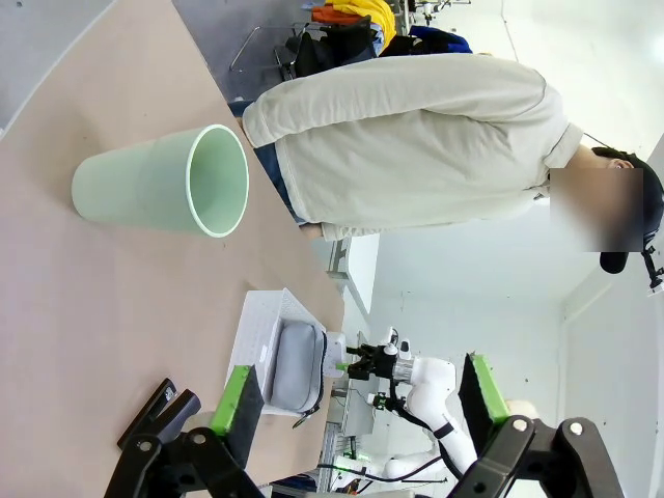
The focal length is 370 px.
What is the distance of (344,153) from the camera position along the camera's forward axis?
750mm

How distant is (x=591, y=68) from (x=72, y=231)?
14.158 ft

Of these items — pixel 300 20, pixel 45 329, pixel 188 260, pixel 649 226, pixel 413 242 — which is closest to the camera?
pixel 45 329

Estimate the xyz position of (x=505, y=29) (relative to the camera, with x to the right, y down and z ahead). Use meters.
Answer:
(1.853, -2.646, 3.311)

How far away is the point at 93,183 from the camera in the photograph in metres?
0.276

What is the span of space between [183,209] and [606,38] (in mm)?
4771

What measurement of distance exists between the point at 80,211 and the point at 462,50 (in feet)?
9.975

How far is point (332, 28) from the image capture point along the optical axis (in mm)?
2032

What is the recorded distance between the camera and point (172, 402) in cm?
40.7

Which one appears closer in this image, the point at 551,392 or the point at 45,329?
the point at 45,329

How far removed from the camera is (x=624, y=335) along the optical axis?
7.058 ft

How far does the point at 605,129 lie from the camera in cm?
267.6

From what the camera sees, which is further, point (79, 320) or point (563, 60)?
point (563, 60)

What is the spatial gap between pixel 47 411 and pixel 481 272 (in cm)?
361.4

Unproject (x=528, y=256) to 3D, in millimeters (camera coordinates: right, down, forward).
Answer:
(1699, -91, 3081)

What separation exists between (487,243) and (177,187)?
3209mm

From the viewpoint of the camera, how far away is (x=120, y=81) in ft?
1.067

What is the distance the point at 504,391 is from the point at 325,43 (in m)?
3.500

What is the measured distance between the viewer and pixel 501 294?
3.685m

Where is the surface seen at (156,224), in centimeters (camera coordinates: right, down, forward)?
(-15.0, -3.5, 28.1)

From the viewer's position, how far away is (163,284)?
438 millimetres

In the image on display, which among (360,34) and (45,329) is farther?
(360,34)

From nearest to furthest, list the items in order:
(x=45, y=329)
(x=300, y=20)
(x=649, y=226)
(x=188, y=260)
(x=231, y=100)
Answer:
(x=45, y=329)
(x=188, y=260)
(x=649, y=226)
(x=231, y=100)
(x=300, y=20)
